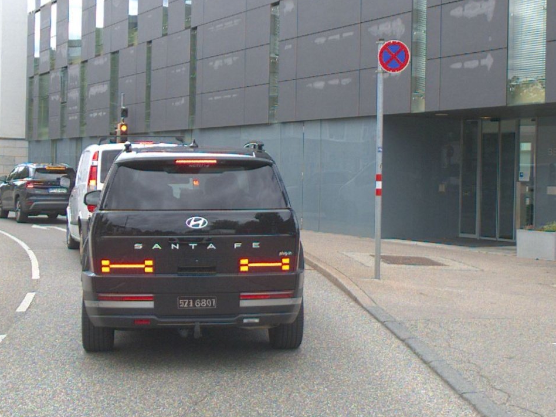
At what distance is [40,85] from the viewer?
4789cm

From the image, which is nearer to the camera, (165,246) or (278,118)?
(165,246)

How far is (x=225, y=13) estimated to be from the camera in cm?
2912

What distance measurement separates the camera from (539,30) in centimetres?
1800

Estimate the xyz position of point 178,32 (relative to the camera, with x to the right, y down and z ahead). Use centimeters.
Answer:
(-342, -578, 3228)

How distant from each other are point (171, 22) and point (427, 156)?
13.2 metres

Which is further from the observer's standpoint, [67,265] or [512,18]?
[512,18]

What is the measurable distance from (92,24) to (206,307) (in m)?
34.9

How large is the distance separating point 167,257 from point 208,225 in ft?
1.30

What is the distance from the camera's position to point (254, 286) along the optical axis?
24.3 ft

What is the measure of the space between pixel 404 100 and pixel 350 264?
304 inches

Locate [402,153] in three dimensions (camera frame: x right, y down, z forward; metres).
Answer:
(2.94, -1.25, 22.63)

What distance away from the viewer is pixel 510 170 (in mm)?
24239

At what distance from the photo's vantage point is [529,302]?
11168 millimetres

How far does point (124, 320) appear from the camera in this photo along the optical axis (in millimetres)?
7299

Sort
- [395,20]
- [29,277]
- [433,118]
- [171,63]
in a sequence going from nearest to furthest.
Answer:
[29,277] < [395,20] < [433,118] < [171,63]

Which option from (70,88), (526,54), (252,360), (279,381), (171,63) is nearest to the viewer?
(279,381)

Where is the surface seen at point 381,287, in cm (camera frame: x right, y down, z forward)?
(128, 93, 1189)

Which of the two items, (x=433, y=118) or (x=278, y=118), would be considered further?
(x=278, y=118)

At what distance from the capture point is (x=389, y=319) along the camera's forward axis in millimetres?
9728

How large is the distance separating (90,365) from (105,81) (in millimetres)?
32631

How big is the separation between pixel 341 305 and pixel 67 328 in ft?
10.5

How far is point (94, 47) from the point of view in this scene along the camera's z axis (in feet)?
131
